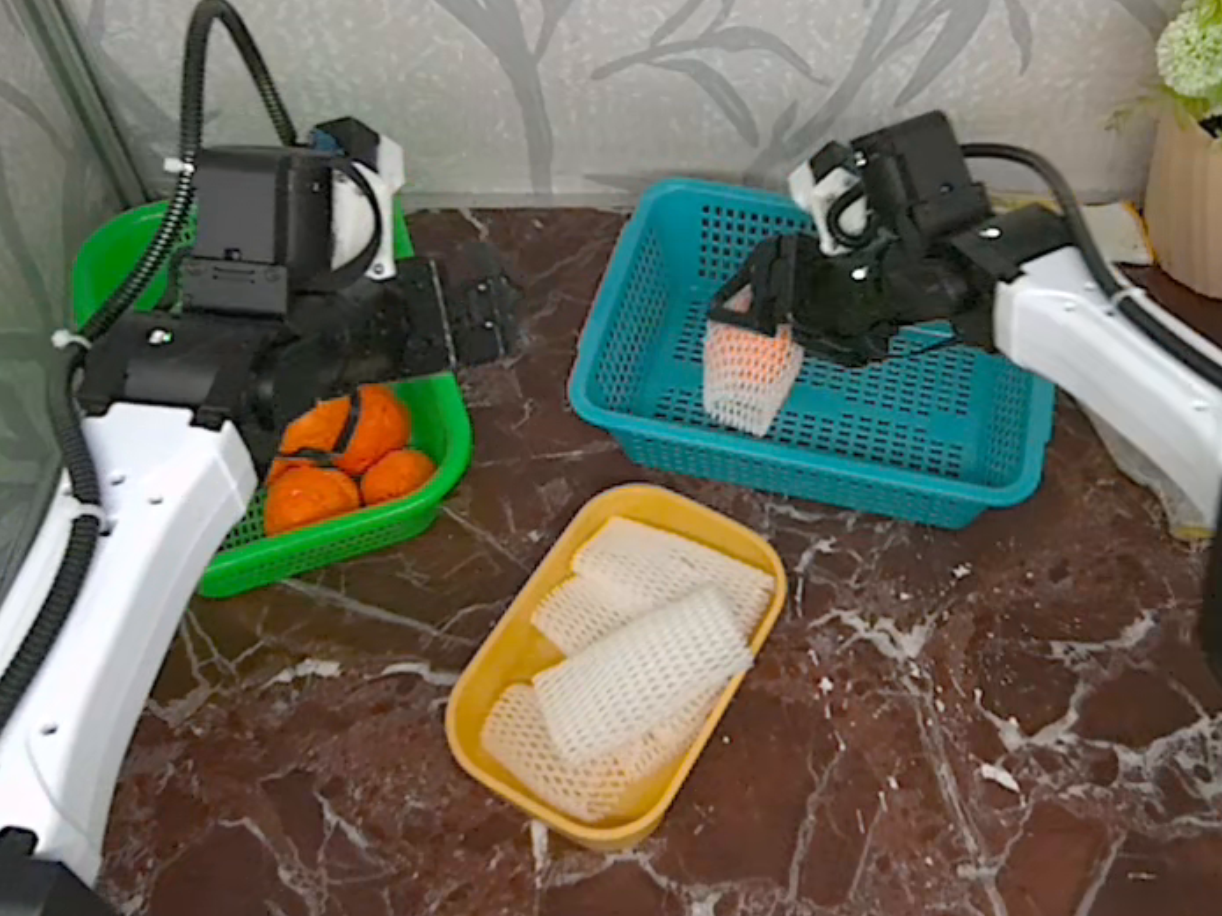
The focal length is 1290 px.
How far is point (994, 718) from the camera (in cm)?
91.2
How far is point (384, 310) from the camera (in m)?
0.698
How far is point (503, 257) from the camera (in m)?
1.190
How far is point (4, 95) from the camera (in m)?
1.048
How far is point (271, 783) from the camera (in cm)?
88.3
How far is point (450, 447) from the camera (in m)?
0.945
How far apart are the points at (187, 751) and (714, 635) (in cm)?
38.1
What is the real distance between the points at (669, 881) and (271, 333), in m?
0.487
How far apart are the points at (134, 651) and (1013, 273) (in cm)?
46.1
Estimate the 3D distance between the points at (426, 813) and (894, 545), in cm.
39.2
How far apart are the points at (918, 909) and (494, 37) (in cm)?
76.4
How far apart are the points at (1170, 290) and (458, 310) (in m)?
0.720
